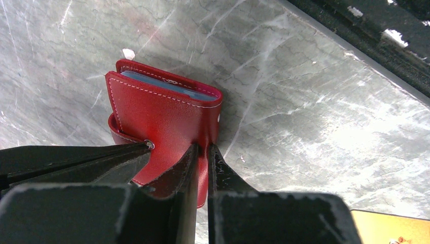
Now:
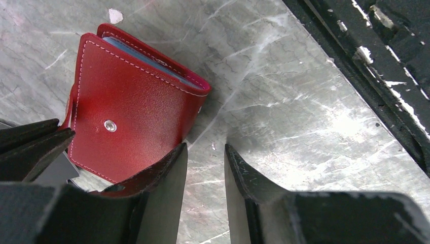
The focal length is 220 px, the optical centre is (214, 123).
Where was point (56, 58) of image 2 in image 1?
[96, 98]
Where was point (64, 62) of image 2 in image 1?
[102, 100]
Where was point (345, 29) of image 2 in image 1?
[360, 14]
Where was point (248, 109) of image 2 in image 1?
[268, 119]
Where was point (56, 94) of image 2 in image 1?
[103, 127]
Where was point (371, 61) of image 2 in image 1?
[406, 44]
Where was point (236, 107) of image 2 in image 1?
[255, 119]
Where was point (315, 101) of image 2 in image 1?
[342, 101]
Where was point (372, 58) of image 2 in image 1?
[406, 41]
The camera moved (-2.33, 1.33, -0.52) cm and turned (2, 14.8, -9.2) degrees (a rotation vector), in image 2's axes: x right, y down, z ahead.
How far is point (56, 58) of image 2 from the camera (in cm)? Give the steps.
Same point in image 1: (96, 98)
Lens distortion: small
Without the rotation = (96, 98) rotated by (-2, -14.8, 9.2) degrees = (17, 74)
Disparity in x = 17 - 56 = -39 px
Pixels from centre = 17 - 214 = -197 px
Depth = (focal length · move right - pixels from centre · move ahead) / disparity = (220 · (-2.33) - (-197) · (-0.52)) / (-39) = (-512.6 - 102.44) / (-39) = -615.04 / (-39) = 15.8 cm
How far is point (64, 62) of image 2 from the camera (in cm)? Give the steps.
Same point in image 1: (102, 100)
Lens distortion: small
Without the rotation = (102, 100) rotated by (-2, -14.8, 9.2) degrees = (25, 78)
Disparity in x = 25 - 64 = -39 px
Pixels from centre = 25 - 214 = -189 px
Depth = (focal length · move right - pixels from centre · move ahead) / disparity = (220 · (-2.33) - (-189) · (-0.52)) / (-39) = (-512.6 - 98.28) / (-39) = -610.88 / (-39) = 15.7 cm
